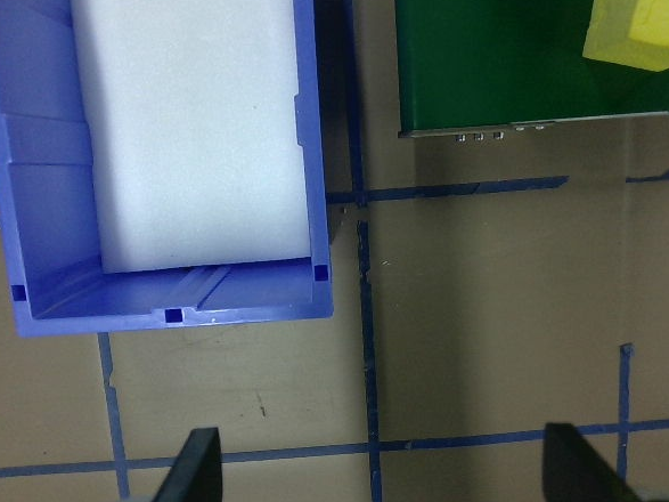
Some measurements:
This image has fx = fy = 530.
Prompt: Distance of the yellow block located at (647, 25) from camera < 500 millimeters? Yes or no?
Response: Yes.

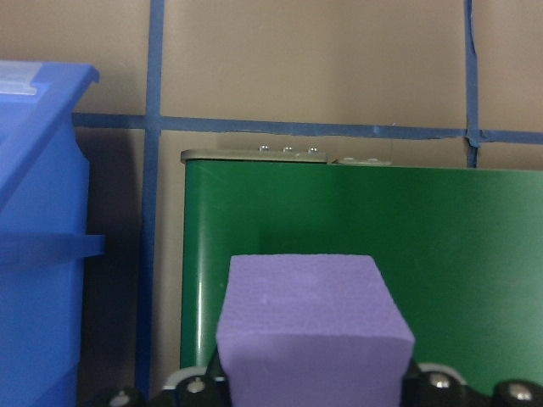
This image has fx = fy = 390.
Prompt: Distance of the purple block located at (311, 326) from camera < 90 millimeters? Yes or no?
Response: No.

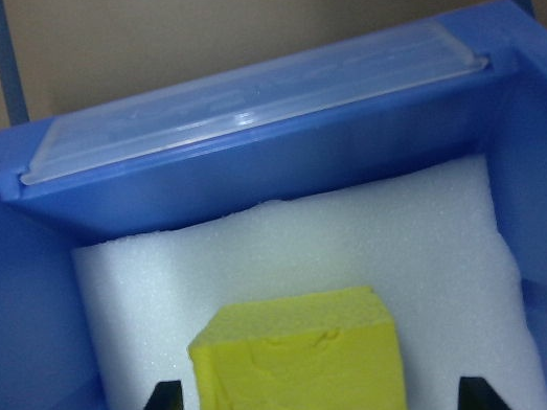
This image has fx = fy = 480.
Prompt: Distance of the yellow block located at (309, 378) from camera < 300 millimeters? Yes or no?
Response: Yes.

